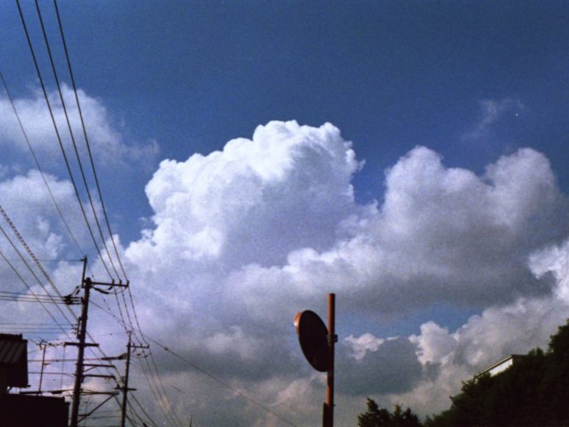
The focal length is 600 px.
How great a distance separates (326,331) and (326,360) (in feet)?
1.14

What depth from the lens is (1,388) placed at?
21874mm

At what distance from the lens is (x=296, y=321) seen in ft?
23.0

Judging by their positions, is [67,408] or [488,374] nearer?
[67,408]

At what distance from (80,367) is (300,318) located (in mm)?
30132

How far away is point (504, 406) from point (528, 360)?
193 inches

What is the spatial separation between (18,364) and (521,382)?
45.7 meters

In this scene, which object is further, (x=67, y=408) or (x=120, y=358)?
(x=120, y=358)

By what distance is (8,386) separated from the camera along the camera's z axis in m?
25.3

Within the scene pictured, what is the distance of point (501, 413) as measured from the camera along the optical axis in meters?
54.5

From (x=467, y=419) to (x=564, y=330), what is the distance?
44.9 ft

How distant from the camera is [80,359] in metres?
34.0

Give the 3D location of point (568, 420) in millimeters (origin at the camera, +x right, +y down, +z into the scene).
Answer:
(23571, 17205, 49494)

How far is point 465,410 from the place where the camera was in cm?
5977

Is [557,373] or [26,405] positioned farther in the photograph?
[557,373]

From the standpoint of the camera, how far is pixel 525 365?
183 ft

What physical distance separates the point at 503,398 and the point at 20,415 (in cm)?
4511

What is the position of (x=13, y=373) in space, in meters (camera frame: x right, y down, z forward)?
(-11.37, 6.70, 25.05)

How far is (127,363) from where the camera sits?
54997 mm

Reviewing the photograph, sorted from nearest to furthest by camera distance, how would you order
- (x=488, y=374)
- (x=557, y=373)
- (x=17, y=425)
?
(x=17, y=425) < (x=557, y=373) < (x=488, y=374)

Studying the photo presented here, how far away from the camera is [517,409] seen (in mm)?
53931

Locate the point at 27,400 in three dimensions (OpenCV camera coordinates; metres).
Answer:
(-10.33, 7.51, 23.98)

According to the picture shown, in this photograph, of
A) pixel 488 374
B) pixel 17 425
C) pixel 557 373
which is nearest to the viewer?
pixel 17 425
